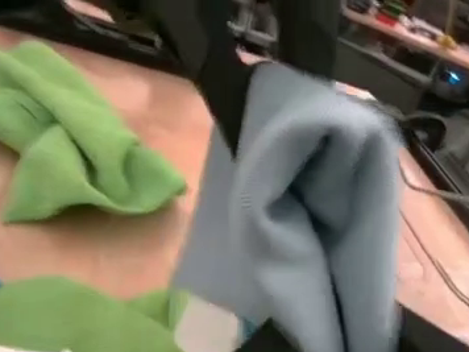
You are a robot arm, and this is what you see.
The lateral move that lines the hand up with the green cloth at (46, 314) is 0.149 meters to the left.
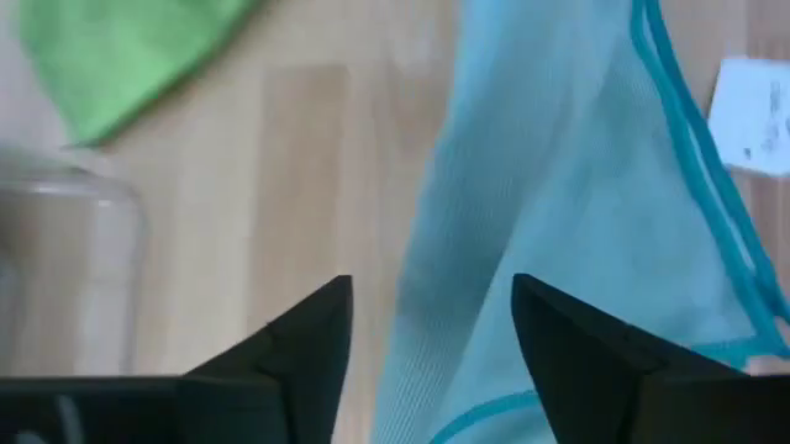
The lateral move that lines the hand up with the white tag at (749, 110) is 0.145 meters to the right.
